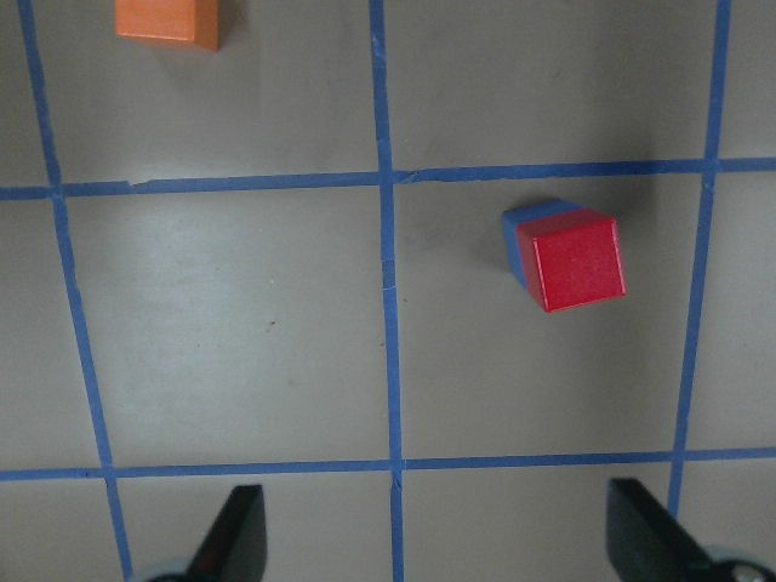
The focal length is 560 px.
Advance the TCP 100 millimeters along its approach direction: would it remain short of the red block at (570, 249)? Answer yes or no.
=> Yes.
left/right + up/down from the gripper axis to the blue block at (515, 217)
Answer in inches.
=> The gripper should go 2.9 inches to the right and 3.2 inches up.
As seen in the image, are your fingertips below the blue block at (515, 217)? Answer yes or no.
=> Yes.
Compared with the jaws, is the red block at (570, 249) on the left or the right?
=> right
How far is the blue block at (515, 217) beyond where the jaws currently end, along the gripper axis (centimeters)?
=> 24.4 centimeters ahead.
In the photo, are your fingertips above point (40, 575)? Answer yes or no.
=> Yes.
